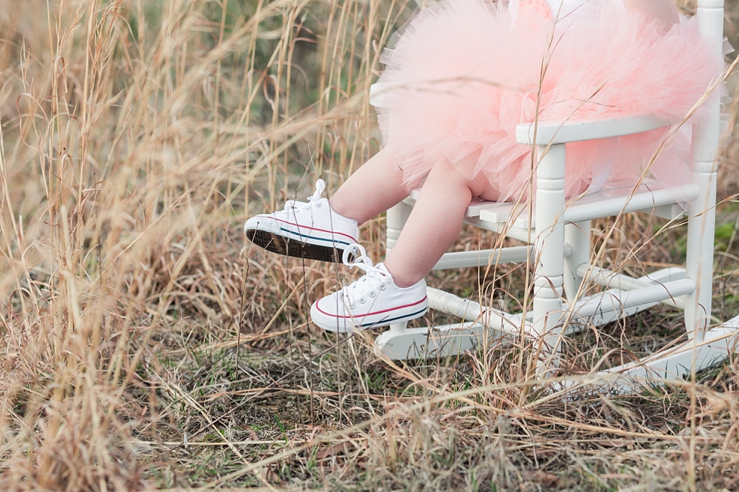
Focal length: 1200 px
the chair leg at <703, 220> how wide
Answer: 0.03 metres.
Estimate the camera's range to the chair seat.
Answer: 1.26 metres.
